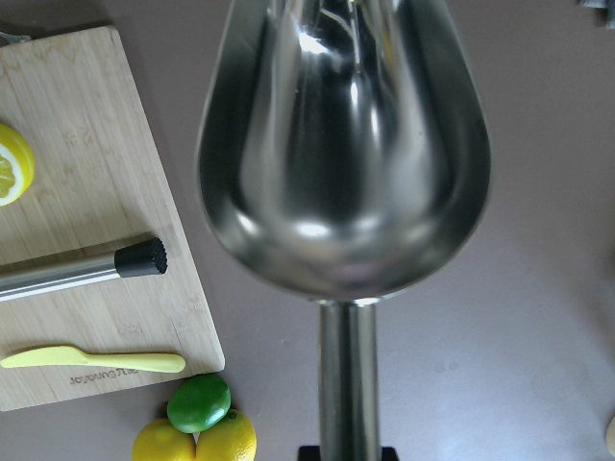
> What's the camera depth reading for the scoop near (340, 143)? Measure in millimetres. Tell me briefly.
Around 122mm.
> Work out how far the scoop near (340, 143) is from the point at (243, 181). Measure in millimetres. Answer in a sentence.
They're about 31mm apart.
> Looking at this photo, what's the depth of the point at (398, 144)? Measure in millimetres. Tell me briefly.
124mm, roughly.
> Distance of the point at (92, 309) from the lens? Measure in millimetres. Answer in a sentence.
It's about 415mm away.
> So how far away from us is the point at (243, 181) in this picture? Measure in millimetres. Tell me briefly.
132mm from the camera.
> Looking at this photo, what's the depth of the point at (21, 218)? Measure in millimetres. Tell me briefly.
About 373mm from the camera.
